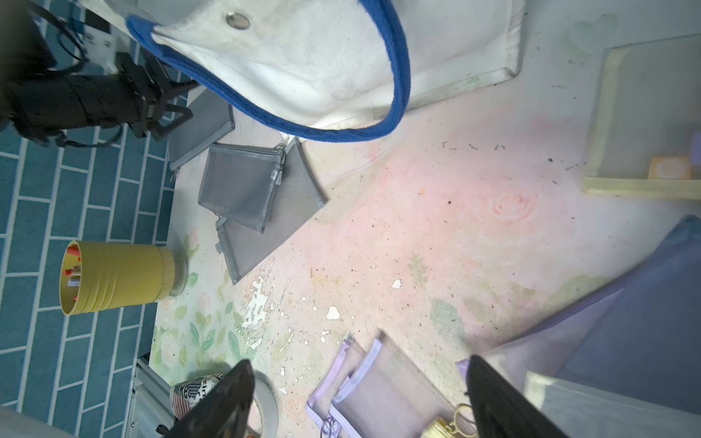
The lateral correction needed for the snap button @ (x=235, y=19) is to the left.
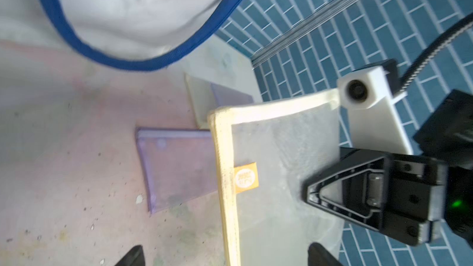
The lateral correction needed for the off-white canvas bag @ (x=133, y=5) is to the left.
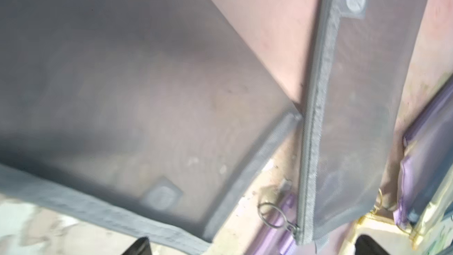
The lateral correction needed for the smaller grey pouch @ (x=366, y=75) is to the right.
